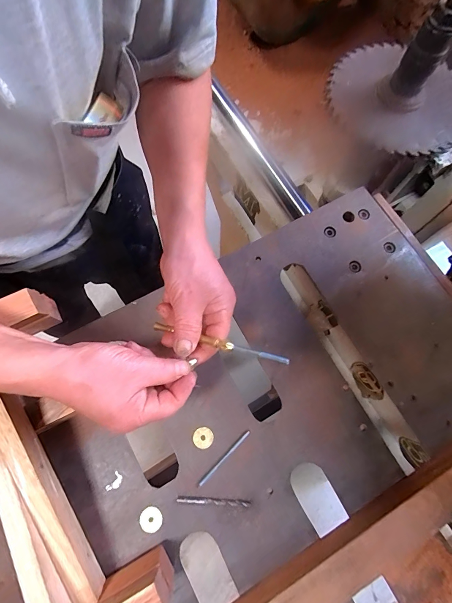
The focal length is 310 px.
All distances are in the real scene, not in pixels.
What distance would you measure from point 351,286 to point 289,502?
29.2cm

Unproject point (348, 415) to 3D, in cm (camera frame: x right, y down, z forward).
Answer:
(15.6, 14.4, 39.8)

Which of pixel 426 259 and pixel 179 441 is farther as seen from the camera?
pixel 426 259

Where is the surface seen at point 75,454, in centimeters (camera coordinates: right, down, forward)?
(-18.0, 18.2, 37.3)

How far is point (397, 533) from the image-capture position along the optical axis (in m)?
0.324

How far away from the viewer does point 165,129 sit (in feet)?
1.061

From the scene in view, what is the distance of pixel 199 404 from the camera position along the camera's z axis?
398 mm

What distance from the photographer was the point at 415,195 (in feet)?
2.118

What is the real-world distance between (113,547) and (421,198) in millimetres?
761

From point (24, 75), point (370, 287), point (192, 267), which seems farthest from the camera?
point (370, 287)

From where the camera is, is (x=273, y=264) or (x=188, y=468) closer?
(x=188, y=468)

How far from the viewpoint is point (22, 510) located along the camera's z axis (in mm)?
300

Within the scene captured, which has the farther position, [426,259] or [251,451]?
[426,259]

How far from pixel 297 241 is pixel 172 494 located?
1.225 feet

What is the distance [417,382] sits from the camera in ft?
1.358

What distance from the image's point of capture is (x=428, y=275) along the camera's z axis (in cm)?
46.1

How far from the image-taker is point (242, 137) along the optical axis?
624 millimetres

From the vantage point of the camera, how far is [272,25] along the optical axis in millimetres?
1533

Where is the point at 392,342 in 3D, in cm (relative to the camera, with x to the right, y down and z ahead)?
(22.6, 5.6, 42.4)

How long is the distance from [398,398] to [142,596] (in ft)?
1.168

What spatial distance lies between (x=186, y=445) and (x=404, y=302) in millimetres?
356

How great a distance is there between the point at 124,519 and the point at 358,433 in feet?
0.975

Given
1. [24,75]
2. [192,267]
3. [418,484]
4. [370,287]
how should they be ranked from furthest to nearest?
1. [370,287]
2. [418,484]
3. [192,267]
4. [24,75]
